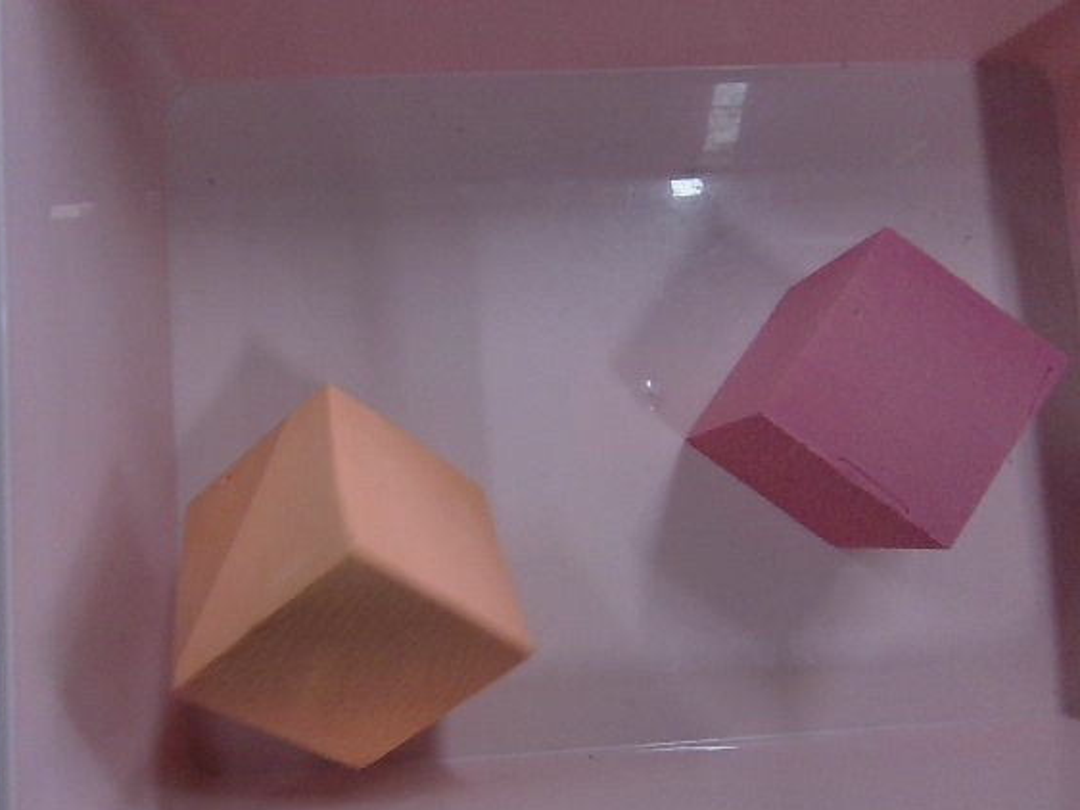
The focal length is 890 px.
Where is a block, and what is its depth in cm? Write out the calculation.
Position in the image: (881, 398)
Edges: (798, 521), (963, 283)
Apparent size = √((963 - 798)² + (521 - 283)²) = 290 px
True size ≈ 8.3 cm
Distance = focal length · true size / apparent size = 890 · 8.3 / 290 = 25.5 cm
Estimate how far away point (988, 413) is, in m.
0.234
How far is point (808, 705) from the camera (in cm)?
28.5
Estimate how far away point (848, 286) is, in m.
0.234
